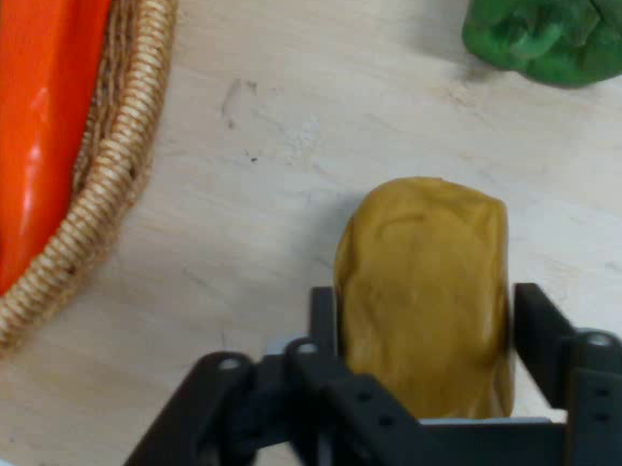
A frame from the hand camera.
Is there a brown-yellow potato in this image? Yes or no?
Yes
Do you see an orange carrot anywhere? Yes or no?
Yes
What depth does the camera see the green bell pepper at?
Depth: 24.2 cm.
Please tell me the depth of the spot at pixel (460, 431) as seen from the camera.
About 11.5 cm.
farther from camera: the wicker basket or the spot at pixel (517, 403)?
The spot at pixel (517, 403), it's more distant.
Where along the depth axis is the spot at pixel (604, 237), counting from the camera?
Somewhere near 24.9 cm.
